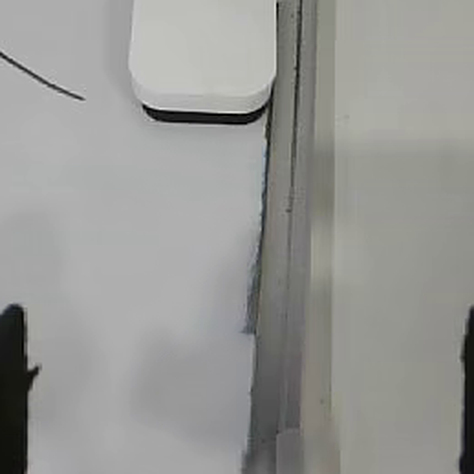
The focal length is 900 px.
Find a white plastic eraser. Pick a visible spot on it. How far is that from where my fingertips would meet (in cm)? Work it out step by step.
Where the fingertips would meet: pixel (242, 370), depth ≈ 12.1 cm
White plastic eraser: pixel (204, 4), depth ≈ 39.3 cm
Ahead = object depth - fingertip depth = 39.3 - 12.1 = 27.2 cm
Right of the fingertips ≈ -2.0 cm
Down from the fingertips ≈ -10.3 cm
Total distance = √(ahead² + right² + down²) = √(27.2² + (-2.0)² + (-10.3)²) = 29.2 cm
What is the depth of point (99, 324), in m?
0.328
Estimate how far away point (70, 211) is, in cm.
35.7
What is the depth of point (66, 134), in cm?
37.9
